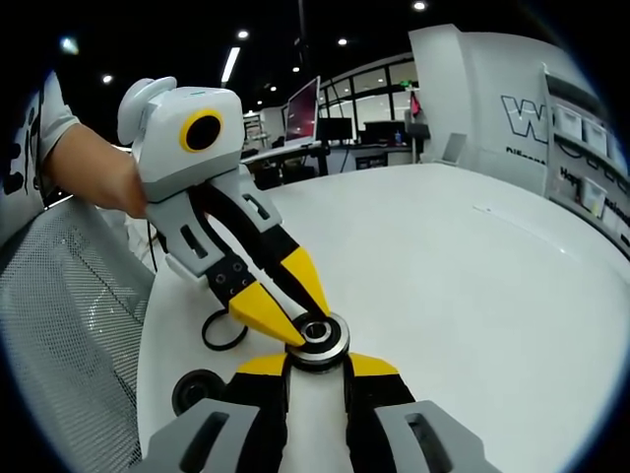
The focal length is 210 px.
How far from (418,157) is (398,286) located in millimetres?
2581

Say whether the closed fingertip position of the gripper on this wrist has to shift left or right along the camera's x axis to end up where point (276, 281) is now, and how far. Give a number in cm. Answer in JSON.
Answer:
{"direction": "left", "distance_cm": 3.2}

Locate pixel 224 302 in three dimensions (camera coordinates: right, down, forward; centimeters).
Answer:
(-5.0, 2.7, 10.3)

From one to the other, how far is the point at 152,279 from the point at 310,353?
0.899 feet

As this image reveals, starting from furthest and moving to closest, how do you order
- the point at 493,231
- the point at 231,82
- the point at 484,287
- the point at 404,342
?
the point at 231,82 > the point at 493,231 > the point at 484,287 > the point at 404,342

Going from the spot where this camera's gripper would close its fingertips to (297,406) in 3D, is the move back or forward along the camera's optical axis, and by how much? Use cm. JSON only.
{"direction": "back", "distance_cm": 2.8}

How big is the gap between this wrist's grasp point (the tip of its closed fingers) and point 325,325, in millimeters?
15

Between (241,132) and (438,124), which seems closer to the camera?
(241,132)

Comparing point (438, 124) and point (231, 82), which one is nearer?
point (438, 124)

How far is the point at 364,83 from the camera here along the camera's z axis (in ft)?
10.202

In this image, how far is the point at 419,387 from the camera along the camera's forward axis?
3.78 inches

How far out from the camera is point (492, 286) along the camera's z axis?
0.154 m

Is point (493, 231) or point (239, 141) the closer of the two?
point (239, 141)

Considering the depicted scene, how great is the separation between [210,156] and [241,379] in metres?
0.113

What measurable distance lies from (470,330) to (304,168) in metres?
2.503

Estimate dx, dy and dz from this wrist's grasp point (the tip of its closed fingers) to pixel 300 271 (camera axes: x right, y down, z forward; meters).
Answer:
(-0.015, -0.049, 0.005)

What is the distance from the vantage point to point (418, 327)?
13.7 cm

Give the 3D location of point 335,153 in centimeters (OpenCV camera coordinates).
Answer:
(18.0, -99.6, 193.0)

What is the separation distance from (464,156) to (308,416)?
7.722ft

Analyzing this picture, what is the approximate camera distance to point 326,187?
20.46 inches

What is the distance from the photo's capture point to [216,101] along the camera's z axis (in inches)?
2.96

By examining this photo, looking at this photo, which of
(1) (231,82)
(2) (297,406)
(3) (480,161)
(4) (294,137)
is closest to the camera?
(2) (297,406)

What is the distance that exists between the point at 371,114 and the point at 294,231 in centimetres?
430.2

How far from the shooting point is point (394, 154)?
81.65 inches

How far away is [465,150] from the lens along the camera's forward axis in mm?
1533

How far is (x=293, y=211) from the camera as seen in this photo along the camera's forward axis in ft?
1.258

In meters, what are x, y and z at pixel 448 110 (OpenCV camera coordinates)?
(1.432, -1.541, 1.541)
